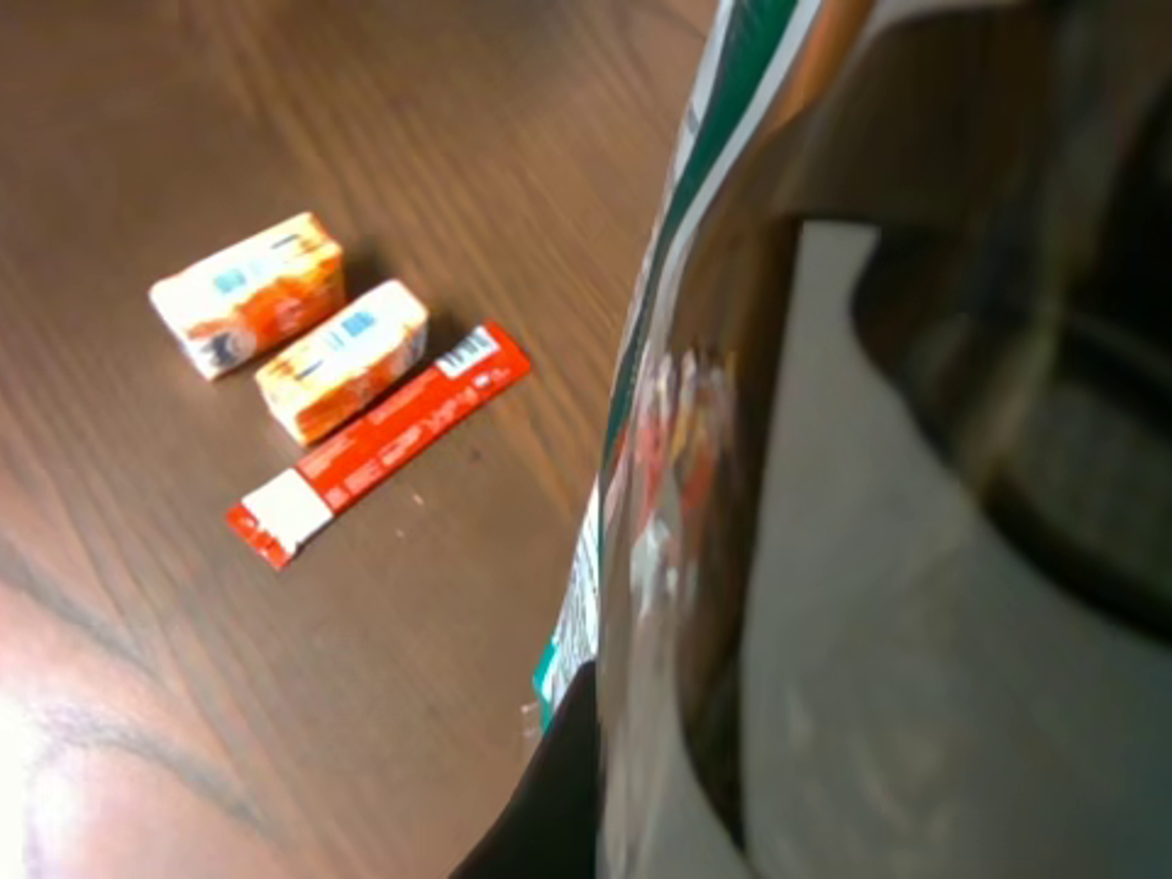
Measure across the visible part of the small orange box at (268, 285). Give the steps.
Real span ~ 7.6 cm
Endpoints: (177, 335), (341, 247)
Apparent span = sqrt((341 - 177)**2 + (335 - 247)**2) = 186 px
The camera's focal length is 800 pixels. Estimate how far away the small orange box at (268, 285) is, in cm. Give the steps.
Distance = focal length * real span / apparent span = 800 * 7.6 / 186 = 32.7 cm
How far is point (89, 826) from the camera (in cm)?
30.2
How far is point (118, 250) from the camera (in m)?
0.374
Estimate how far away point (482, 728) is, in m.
0.353
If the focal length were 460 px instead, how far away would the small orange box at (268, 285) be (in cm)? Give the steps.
Distance = focal length * real span / apparent span = 460 * 7.6 / 186 = 18.8 cm
